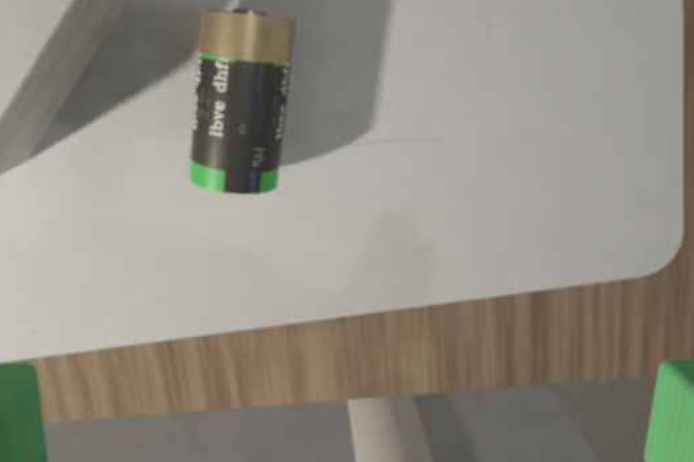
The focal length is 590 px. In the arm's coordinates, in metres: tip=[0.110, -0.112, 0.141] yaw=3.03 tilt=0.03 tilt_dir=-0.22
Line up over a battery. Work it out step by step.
Battery: at (240, 100)
Going straight down, the gripper lands at: (315, 175)
Gap right in the image ≈ -0.026 m
Gap up in the image ≈ 0.034 m
Image right, in the arm's axes = (cos(yaw), sin(yaw)) = (cos(3.03), sin(3.03)) = (-0.994, 0.111)
Image up, in the arm's axes = (-sin(yaw), cos(yaw)) = (-0.111, -0.994)
Move = gap right · image right + gap up · image up = -0.026 · (-0.994, 0.111) + 0.034 · (-0.111, -0.994) = (0.022, -0.037) m
New position = tip + move = (0.110, -0.112) + (0.022, -0.037) = (0.132, -0.149) m
Length of the move = √(0.022² + (-0.037)²) = 0.043 m
Already lined up (within 0.02 m)? 0.043 ≥ 0.02, so no
